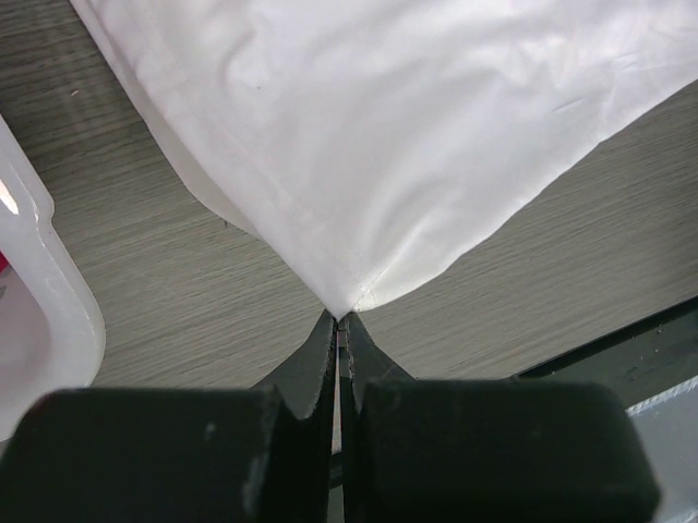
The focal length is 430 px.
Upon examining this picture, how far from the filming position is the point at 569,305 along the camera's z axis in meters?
0.356

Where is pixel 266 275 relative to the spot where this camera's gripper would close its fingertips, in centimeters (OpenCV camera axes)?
(-4.6, -1.2, 10.5)

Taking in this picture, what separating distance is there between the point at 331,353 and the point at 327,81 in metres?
0.153

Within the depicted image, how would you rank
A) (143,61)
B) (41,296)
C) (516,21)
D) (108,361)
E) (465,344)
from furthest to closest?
1. (465,344)
2. (108,361)
3. (516,21)
4. (143,61)
5. (41,296)

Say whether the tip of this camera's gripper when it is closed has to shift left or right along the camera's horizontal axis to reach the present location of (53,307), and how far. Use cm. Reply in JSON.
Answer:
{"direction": "left", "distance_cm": 7.9}

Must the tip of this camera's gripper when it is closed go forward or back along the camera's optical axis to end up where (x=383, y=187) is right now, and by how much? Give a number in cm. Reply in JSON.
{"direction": "forward", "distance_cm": 8.5}

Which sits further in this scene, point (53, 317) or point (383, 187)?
point (383, 187)

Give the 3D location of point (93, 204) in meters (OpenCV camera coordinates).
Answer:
(-0.125, -0.029, 0.206)

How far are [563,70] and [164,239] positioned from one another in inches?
9.49

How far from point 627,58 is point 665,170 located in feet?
0.360

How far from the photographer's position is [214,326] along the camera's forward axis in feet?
0.849

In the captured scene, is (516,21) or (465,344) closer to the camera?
(516,21)

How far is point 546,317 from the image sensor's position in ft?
1.157

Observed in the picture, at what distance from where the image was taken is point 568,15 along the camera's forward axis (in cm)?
23.0

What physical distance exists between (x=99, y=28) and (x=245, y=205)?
0.094 metres

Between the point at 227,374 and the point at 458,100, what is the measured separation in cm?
21.7

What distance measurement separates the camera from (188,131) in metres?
0.196

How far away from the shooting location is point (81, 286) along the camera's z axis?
0.392 ft

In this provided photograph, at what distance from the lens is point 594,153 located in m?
0.289

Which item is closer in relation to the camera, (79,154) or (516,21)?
(79,154)

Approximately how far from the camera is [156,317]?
0.244 m

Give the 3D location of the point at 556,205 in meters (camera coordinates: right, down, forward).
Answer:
(0.146, -0.041, 0.300)

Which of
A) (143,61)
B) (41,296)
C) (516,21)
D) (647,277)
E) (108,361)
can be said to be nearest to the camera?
(41,296)

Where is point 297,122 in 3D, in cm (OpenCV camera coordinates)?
(-2.6, -6.9, 21.0)

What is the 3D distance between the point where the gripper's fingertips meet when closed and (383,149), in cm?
11.3

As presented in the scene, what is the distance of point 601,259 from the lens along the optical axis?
34.2 centimetres
